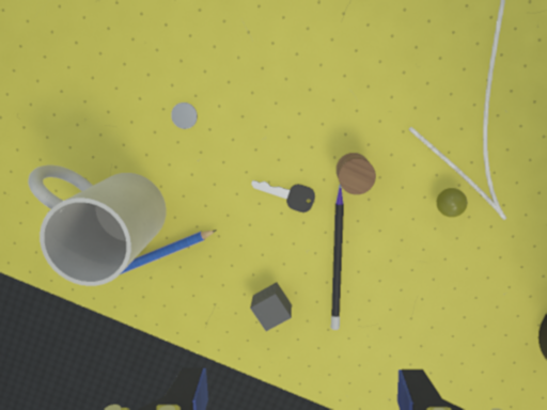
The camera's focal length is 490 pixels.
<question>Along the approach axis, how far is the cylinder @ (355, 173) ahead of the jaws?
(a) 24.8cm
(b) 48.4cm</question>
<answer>a</answer>
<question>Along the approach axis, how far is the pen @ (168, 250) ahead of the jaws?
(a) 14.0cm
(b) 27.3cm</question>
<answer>b</answer>
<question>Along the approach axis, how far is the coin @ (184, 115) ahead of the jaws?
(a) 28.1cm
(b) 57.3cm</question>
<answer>a</answer>
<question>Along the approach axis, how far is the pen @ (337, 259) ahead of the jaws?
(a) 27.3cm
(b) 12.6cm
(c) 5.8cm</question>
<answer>a</answer>
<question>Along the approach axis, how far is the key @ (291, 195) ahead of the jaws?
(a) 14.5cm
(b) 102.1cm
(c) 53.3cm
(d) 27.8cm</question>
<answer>d</answer>
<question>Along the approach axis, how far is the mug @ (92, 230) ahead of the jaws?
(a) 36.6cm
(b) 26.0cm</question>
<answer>b</answer>
